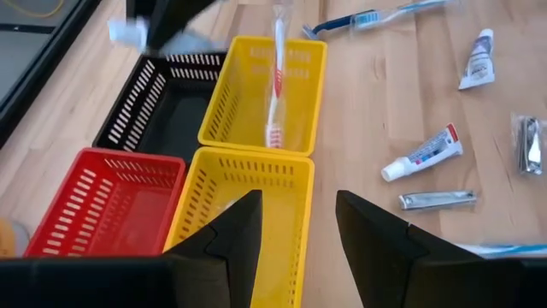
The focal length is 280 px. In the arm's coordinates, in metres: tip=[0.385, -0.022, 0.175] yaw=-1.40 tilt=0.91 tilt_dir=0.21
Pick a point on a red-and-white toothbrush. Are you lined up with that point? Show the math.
Red-and-white toothbrush: at (275, 81)
Going straight down, the gripper lands at: (298, 265)
Error right in the image: about -0.017 m
Error up in the image: about 0.190 m
Image right, in the arm's axes = (cos(yaw), sin(yaw)) = (cos(-1.40), sin(-1.40)) = (0.170, -0.985)
Image up, in the arm's axes = (-sin(yaw), cos(yaw)) = (0.985, 0.170)
Move = error right * image right + error up * image up = -0.017 * (0.170, -0.985) + 0.190 * (0.985, 0.170) = (0.184, 0.049) m
New position = tip + move = (0.385, -0.022) + (0.184, 0.049) = (0.569, 0.027) m
Length of the move = sqrt(0.184^2 + 0.049^2) = 0.190 m
Lined up (within 0.02 m)? 0.190 >= 0.02, so no
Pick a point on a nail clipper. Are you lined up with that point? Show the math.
Nail clipper: at (436, 198)
Going straight down, the gripper lands at: (298, 265)
Error right in the image: about 0.141 m
Error up in the image: about 0.068 m
Image right, in the arm's axes = (cos(yaw), sin(yaw)) = (cos(-1.40), sin(-1.40)) = (0.170, -0.985)
Image up, in the arm's axes = (-sin(yaw), cos(yaw)) = (0.985, 0.170)
Move = error right * image right + error up * image up = 0.141 * (0.170, -0.985) + 0.068 * (0.985, 0.170) = (0.091, -0.127) m
New position = tip + move = (0.385, -0.022) + (0.091, -0.127) = (0.476, -0.149) m
Length of the move = sqrt(0.091^2 + (-0.127)^2) = 0.156 m
Lined up (within 0.02 m)? 0.156 >= 0.02, so no
